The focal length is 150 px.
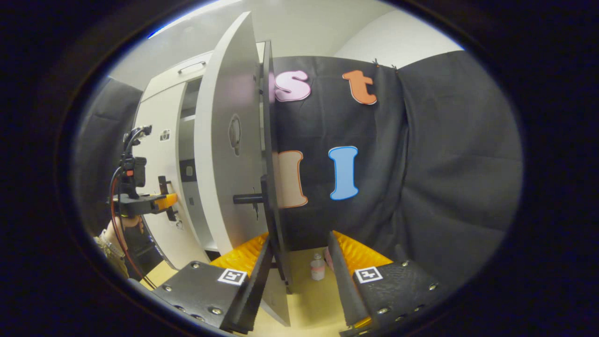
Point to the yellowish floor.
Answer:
[309, 304]

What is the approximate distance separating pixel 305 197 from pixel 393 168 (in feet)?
1.602

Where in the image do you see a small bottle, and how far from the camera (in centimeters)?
(317,268), 46.2 centimeters

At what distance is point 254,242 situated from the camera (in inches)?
4.56

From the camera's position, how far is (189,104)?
43.4cm

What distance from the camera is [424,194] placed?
0.560 m

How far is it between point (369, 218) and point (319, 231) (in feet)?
0.917

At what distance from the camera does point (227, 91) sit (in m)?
0.106

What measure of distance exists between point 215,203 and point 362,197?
0.718 metres

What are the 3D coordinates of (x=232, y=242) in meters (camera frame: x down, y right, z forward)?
(0.062, -0.053, 0.097)

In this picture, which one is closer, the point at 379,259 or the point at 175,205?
the point at 379,259

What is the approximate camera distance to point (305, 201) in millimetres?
668

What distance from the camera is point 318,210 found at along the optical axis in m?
0.685

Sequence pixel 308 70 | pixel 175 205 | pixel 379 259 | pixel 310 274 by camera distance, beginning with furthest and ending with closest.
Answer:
pixel 308 70 > pixel 310 274 > pixel 175 205 > pixel 379 259

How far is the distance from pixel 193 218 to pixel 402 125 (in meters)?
1.192

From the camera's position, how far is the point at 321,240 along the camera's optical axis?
0.710 m

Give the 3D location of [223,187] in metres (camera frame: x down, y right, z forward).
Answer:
(0.013, -0.058, 0.101)

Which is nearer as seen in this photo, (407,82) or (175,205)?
(175,205)

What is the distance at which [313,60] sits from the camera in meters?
0.614
